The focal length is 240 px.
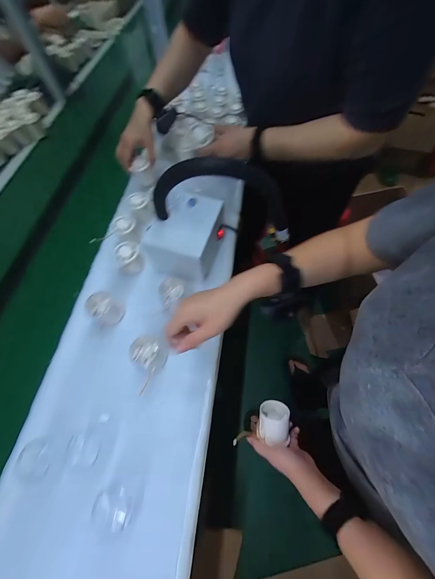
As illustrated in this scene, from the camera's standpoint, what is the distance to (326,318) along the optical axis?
50.98 inches

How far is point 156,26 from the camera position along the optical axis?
80.8 centimetres

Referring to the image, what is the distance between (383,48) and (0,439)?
42.43 inches

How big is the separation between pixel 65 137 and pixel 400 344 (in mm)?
1180

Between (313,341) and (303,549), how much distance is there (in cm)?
79.7

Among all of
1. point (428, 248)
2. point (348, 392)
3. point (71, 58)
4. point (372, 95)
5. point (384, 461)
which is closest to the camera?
point (384, 461)

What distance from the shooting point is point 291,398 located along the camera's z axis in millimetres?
1145

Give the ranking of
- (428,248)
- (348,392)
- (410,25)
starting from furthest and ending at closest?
(410,25) > (348,392) > (428,248)

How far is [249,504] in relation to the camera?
0.915 metres

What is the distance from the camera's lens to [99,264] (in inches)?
20.69

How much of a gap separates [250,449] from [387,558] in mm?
884

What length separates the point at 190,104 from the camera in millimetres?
783

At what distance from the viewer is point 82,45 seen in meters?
1.074

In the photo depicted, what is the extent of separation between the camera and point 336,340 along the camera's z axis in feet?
4.058

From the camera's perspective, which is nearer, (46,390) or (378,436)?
(378,436)

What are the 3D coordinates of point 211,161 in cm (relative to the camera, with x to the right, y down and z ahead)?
(-1.0, -20.1, 37.1)

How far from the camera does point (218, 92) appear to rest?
2.663ft

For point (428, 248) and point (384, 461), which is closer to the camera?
point (384, 461)

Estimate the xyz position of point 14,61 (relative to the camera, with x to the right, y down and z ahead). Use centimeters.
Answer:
(-86.1, -96.6, 100.3)

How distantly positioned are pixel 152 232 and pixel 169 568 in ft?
1.905

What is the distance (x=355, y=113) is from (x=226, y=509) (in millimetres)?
1261

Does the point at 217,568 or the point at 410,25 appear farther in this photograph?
the point at 217,568

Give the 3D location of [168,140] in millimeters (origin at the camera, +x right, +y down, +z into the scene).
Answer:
(-159, -485, 770)
